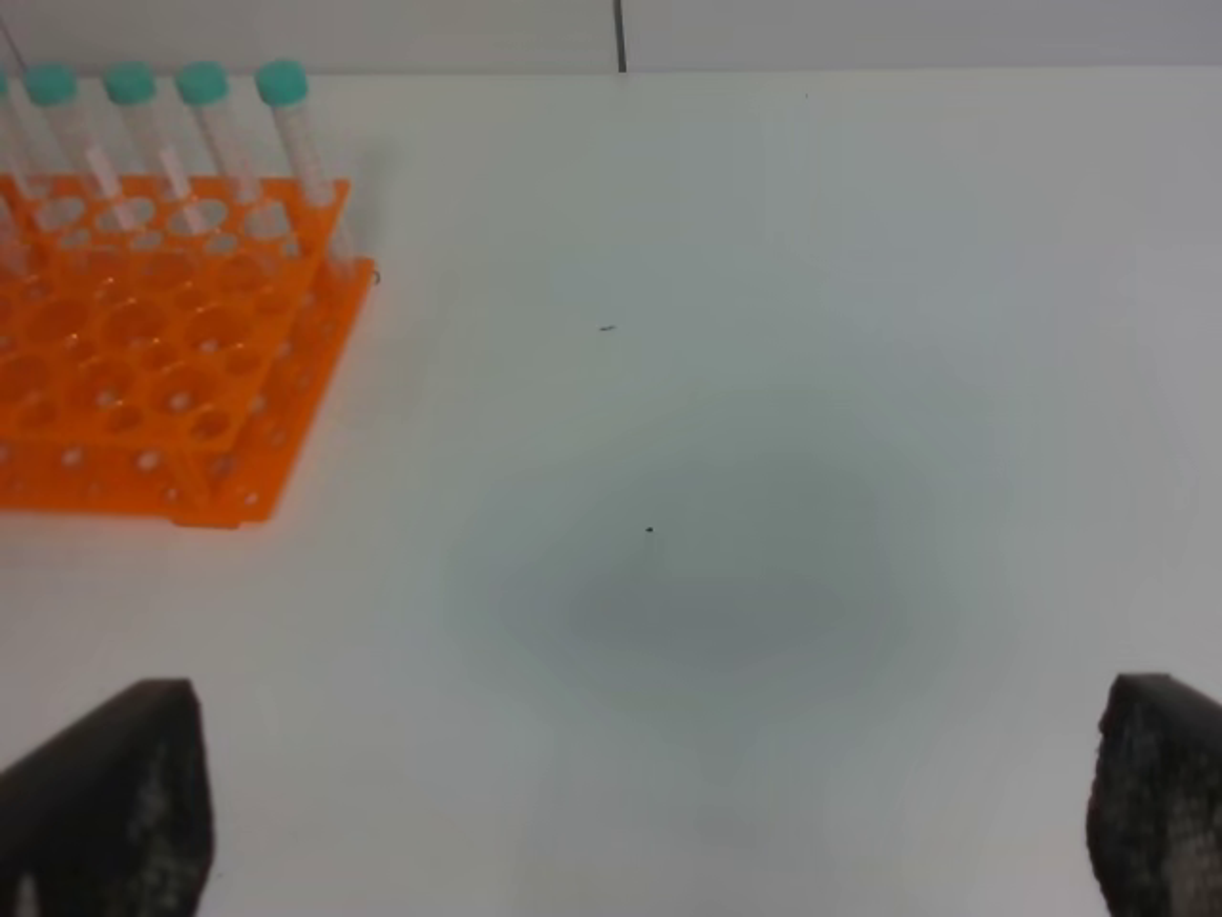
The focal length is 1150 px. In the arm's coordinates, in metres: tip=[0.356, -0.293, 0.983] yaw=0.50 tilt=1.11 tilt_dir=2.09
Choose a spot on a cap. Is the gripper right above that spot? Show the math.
Cap: pixel (281, 85)
Spot straight below the gripper: below the image
Offset right in the image ≈ -0.147 m
Offset up in the image ≈ 0.390 m
Image right, in the arm's axes = (cos(yaw), sin(yaw)) = (cos(0.50), sin(0.50)) = (0.878, 0.479)
Image up, in the arm's axes = (-sin(yaw), cos(yaw)) = (-0.479, 0.878)
Move = offset right · image right + offset up · image up = -0.147 · (0.878, 0.479) + 0.390 · (-0.479, 0.878) = (-0.316, 0.272) m
New position = tip + move = (0.356, -0.293) + (-0.316, 0.272) = (0.040, -0.021) m
Distance to move = √((-0.316)² + 0.272²) = 0.417 m
Lined up (within 0.02 m)? 0.417 ≥ 0.02, so no
